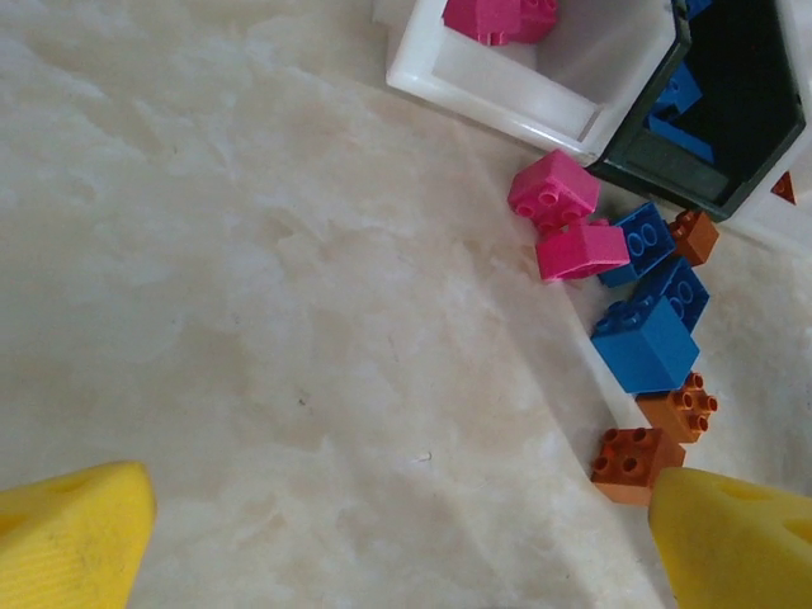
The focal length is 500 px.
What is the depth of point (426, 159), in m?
0.24
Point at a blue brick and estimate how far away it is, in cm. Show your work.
Position in the image: (641, 339)
Edge pixels: (617, 302), (674, 388)
Apparent span = sqrt((674 - 617)^2 + (388 - 302)^2) = 103 px
Physical span: about 5.2 cm
Distance from the camera = focal length * physical span / apparent span = 500 * 5.2 / 103 = 25.2 cm
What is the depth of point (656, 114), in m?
0.30
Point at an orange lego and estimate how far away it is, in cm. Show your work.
Position in the image: (694, 234)
Edge pixels: (676, 219), (709, 252)
Apparent span = sqrt((709 - 676)^2 + (252 - 219)^2) = 47 px
Physical span: about 2.7 cm
Distance from the camera = focal length * physical span / apparent span = 500 * 2.7 / 47 = 28.7 cm
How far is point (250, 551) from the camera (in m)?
0.17
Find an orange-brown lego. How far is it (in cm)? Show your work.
Position in the image: (632, 457)
Edge pixels: (605, 494), (660, 428)
Apparent span = sqrt((660 - 605)^2 + (494 - 428)^2) = 86 px
Physical span: about 4.2 cm
Distance from the camera = focal length * physical span / apparent span = 500 * 4.2 / 86 = 24.4 cm
